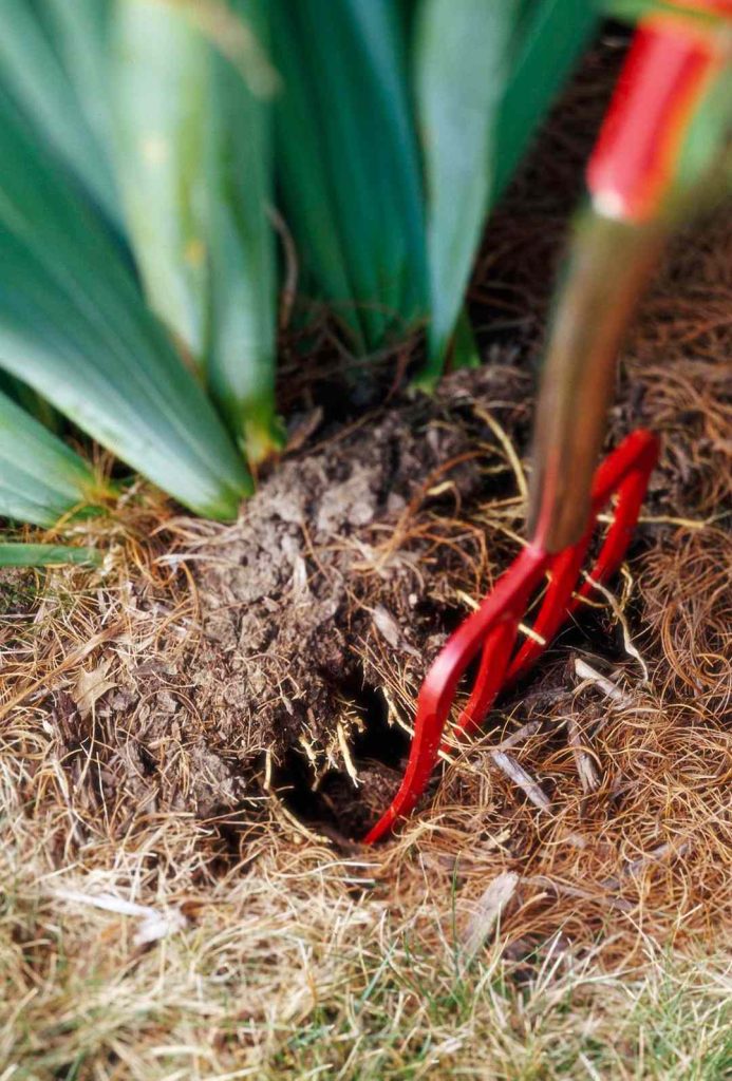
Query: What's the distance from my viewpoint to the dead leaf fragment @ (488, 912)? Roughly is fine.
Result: about 39 centimeters
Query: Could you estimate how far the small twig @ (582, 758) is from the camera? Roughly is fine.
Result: about 42 centimeters
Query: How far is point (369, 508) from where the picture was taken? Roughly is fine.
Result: about 41 centimeters
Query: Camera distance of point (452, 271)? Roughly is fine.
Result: about 38 centimeters
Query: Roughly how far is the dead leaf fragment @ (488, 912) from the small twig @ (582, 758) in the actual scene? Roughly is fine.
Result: about 5 centimeters
